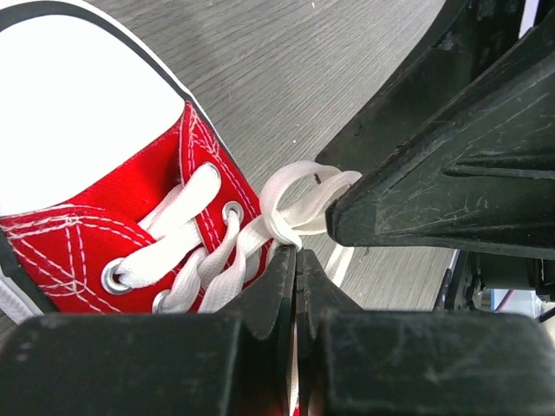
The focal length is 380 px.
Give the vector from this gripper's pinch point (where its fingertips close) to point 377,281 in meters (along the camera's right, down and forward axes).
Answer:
(0.072, 0.038, 0.138)

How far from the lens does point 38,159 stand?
93mm

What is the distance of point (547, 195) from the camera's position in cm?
10.3

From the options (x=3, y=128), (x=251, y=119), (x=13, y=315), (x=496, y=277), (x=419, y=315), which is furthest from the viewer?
(x=496, y=277)

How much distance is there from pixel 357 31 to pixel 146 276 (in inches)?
10.86

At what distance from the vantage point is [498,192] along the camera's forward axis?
103 millimetres

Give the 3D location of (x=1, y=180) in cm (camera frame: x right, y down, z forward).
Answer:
(-6.3, -0.6, 8.9)

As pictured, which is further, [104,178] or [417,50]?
[417,50]

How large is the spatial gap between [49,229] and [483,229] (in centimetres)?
11.7

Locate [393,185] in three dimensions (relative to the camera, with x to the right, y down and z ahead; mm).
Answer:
(32, -6, 101)

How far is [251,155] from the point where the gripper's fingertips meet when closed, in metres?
0.07

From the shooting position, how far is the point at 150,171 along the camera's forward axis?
0.12 meters

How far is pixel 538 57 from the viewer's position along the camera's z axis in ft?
0.27

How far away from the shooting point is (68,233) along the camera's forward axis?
0.10 metres

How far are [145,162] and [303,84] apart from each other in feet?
0.51

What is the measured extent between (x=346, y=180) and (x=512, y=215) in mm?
51

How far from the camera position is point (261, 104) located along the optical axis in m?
0.21

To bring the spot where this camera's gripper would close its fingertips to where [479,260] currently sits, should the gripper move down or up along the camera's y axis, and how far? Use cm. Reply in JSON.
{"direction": "down", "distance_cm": 4.3}

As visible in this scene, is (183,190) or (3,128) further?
(183,190)

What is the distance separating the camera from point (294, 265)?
0.12 m

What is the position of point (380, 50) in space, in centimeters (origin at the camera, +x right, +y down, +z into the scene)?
(9.2, -14.1, 32.8)

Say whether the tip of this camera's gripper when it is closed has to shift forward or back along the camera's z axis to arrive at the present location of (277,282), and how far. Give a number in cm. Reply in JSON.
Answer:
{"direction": "back", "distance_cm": 4.6}

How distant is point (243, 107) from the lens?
20.2 centimetres

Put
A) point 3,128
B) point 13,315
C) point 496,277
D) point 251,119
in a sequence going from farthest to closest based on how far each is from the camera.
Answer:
1. point 496,277
2. point 251,119
3. point 13,315
4. point 3,128

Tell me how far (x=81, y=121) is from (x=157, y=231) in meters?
0.04

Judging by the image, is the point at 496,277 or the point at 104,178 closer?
the point at 104,178

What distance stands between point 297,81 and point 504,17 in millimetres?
135
